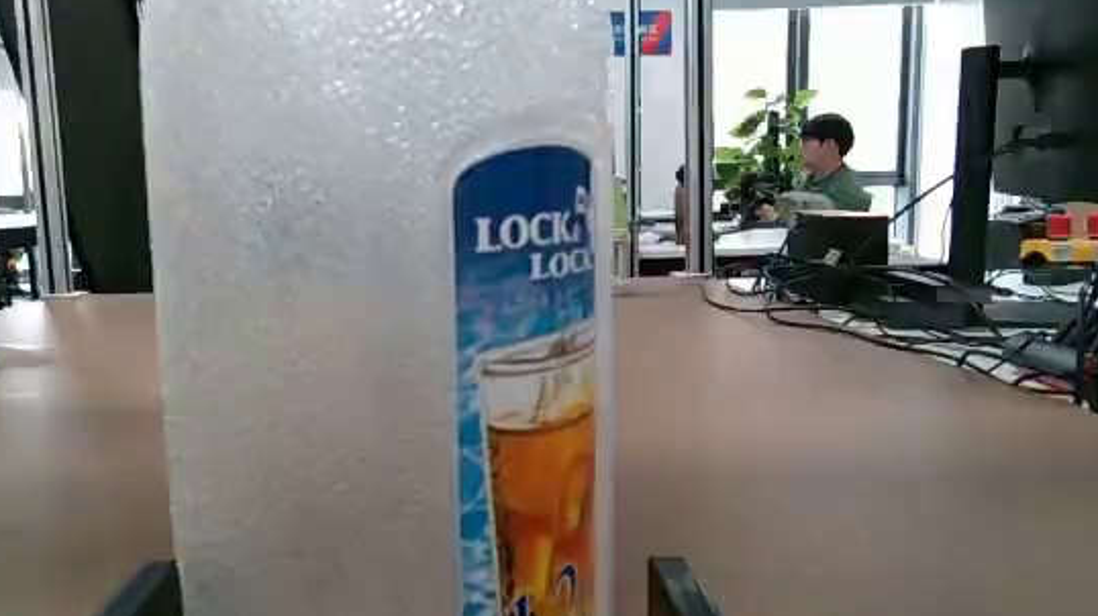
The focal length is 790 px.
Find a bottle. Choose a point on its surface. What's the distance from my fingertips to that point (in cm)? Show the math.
Where the fingertips would meet: pixel (422, 565), depth ≈ 15.6 cm
Bottle: pixel (382, 286), depth ≈ 12.0 cm
Forward = object depth - fingertip depth = 12.0 - 15.6 = -3.6 cm
Right of the fingertips ≈ -0.4 cm
Down from the fingertips ≈ -5.5 cm
Total distance = √(forward² + right² + down²) = √((-3.6)² + (-0.4)² + (-5.5)²) = 6.6 cm
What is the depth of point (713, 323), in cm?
94.9
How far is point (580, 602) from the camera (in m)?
0.15
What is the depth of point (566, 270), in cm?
13.3
